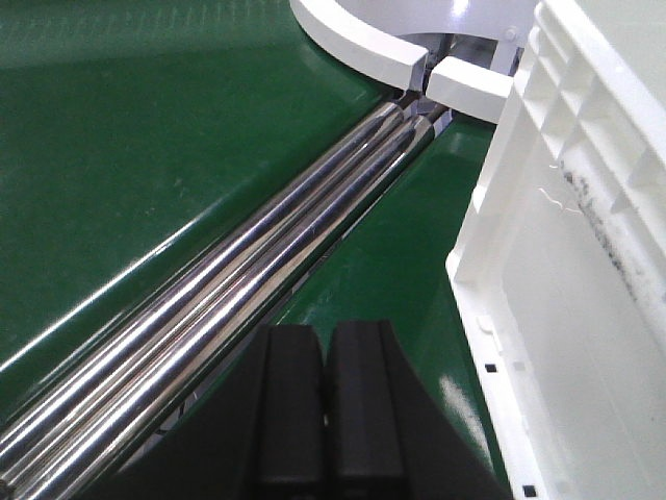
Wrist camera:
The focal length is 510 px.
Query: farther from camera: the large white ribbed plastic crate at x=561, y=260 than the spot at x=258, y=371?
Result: Yes
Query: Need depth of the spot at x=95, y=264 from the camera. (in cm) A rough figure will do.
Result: 42 cm
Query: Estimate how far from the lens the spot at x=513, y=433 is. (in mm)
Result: 317 mm
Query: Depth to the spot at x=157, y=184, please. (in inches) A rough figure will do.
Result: 19 in
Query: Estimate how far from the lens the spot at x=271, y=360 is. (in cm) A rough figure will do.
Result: 10 cm
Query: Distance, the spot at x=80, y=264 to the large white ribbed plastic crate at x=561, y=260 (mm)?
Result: 350 mm
